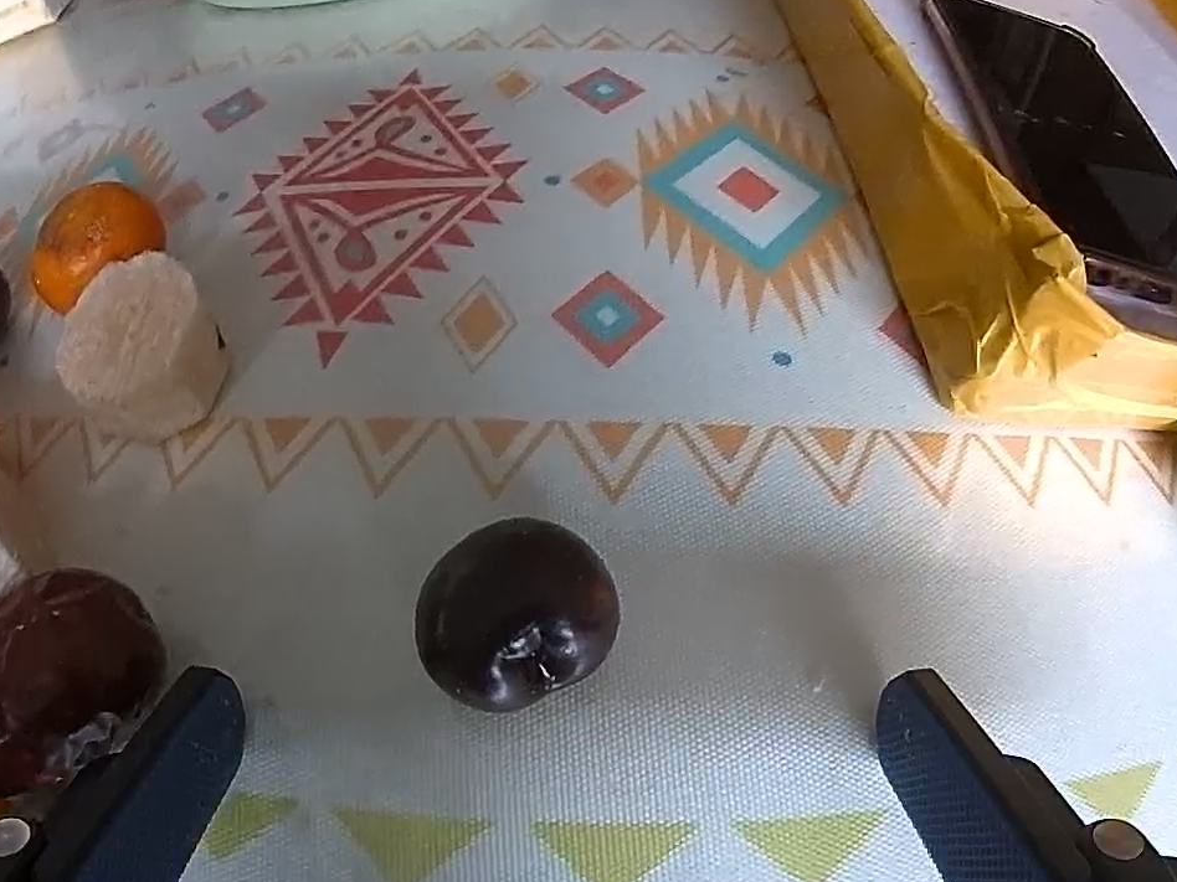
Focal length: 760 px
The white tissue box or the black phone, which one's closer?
The black phone.
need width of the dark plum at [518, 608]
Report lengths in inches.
1.1 inches.
